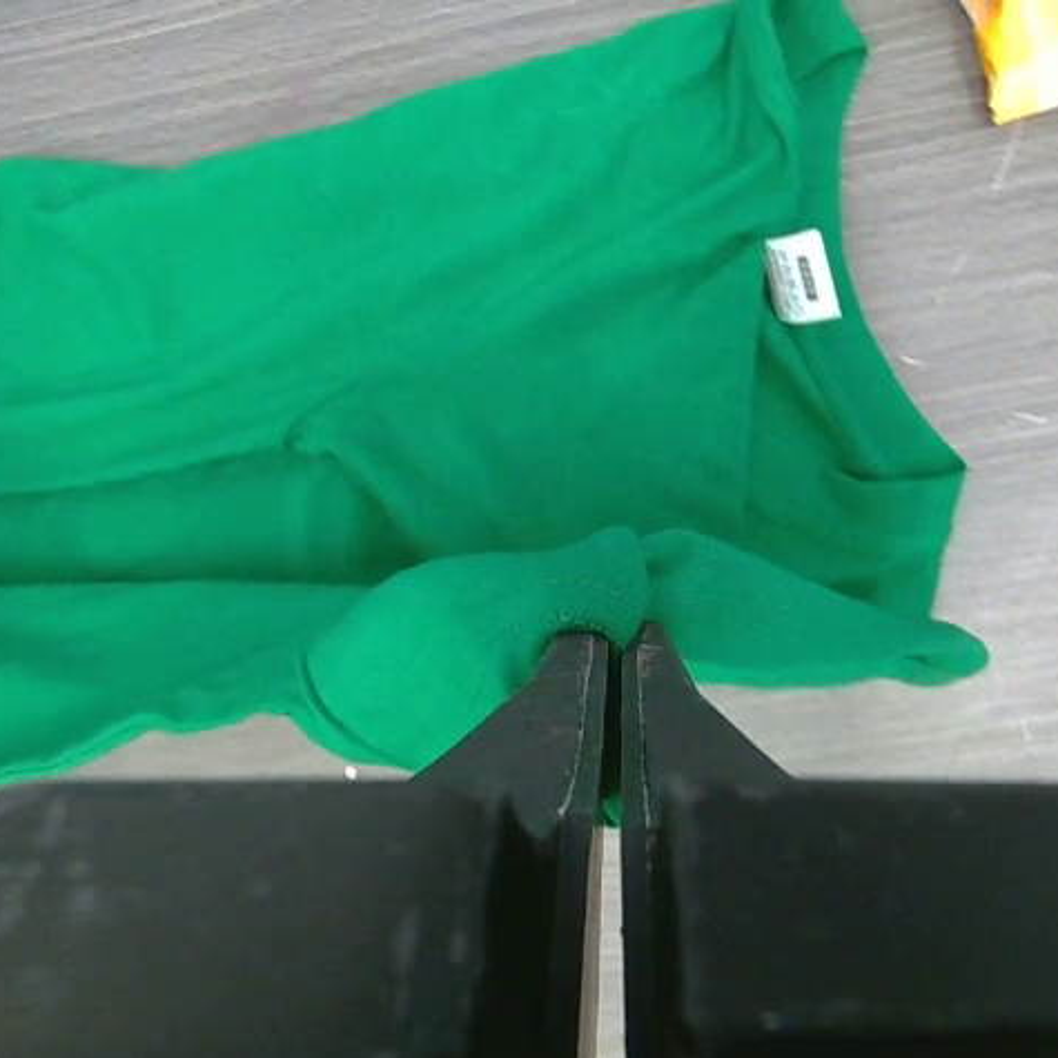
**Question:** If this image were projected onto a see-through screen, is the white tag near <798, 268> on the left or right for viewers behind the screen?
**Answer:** left

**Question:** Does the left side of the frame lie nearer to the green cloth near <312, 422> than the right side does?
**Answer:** yes

